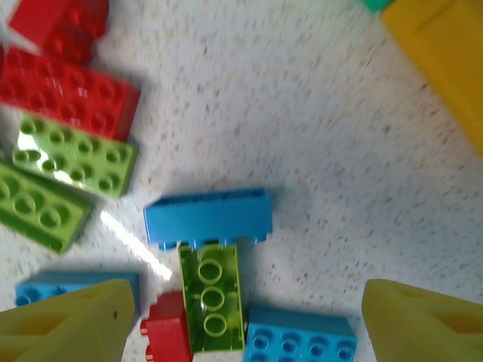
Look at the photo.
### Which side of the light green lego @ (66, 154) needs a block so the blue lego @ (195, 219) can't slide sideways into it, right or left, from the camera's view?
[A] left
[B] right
[B]

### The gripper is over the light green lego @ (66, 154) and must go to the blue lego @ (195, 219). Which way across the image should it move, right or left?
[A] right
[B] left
[A]

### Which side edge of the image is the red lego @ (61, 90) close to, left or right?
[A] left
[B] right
[A]

